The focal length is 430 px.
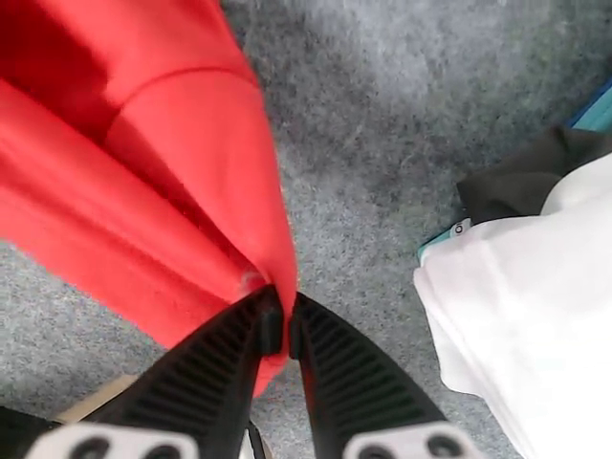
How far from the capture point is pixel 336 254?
20.3 cm

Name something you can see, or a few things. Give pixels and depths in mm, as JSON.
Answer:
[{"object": "dark shirt", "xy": [517, 172], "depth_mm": 148}]

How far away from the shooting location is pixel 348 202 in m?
0.193

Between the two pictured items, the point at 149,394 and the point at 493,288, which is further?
the point at 493,288

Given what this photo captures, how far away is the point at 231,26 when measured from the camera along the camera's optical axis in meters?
0.165

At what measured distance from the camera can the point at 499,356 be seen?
14.1 centimetres

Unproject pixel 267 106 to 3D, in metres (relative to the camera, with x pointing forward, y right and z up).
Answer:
(0.177, -0.020, 0.050)

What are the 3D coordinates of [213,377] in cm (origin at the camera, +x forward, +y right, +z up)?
(9.4, -2.2, -3.2)

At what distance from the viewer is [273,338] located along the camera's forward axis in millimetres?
123

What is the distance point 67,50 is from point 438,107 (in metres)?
0.139

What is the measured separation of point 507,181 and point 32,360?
9.77 inches

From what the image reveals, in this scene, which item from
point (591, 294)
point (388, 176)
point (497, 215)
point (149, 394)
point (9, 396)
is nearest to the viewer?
point (149, 394)

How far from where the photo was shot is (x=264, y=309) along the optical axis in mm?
122

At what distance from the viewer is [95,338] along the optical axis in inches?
8.84

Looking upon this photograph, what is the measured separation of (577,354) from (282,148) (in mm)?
132

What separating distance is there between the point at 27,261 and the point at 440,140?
19.9 cm

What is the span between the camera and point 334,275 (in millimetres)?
208

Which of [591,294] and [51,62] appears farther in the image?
[51,62]
